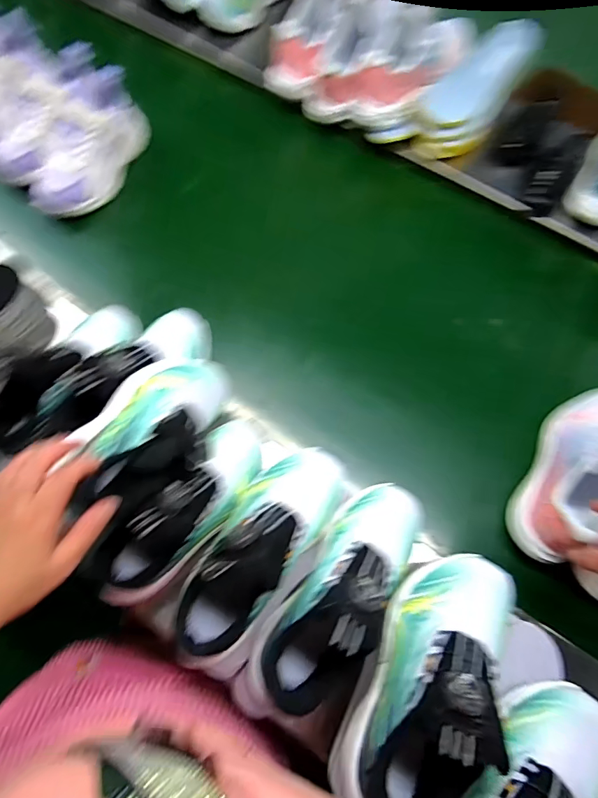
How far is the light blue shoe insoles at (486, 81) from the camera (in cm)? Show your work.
Edge pixels: (414, 152), (543, 28)
Physical span across the line of sight ≈ 29.1 cm
Span in the image = √((543 - 414)² + (152 - 28)²) = 179 px
Focal length ≈ 420 px
Distance from the camera = focal length × physical span / span in the image = 420 × 29.1 / 179 = 68.3 cm
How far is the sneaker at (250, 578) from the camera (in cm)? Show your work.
Edge pixels: (326, 453), (184, 666)
Physical span across the line of sight ≈ 24.2 cm
Span in the image = √((326 - 184)² + (666 - 453)²) = 256 px
Distance from the camera = focal length × physical span / span in the image = 420 × 24.2 / 256 = 39.7 cm
